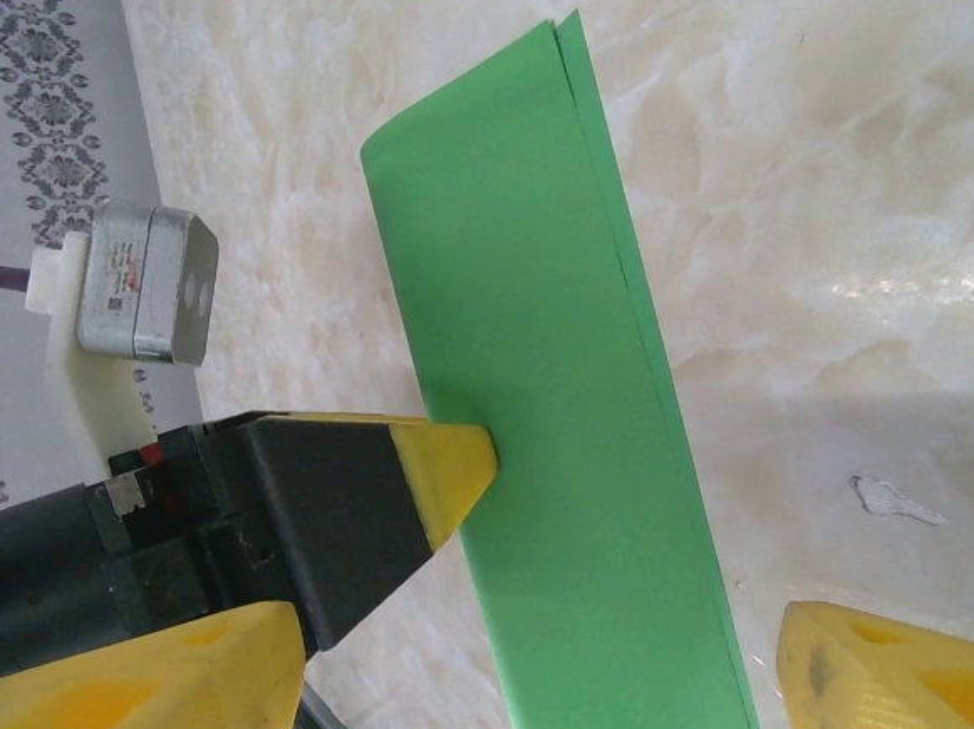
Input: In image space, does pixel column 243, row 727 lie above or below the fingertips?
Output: below
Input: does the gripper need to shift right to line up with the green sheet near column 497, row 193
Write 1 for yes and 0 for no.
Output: 0
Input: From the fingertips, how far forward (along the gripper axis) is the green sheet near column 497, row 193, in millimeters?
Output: 134 millimeters
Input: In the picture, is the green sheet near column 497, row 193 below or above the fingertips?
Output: above
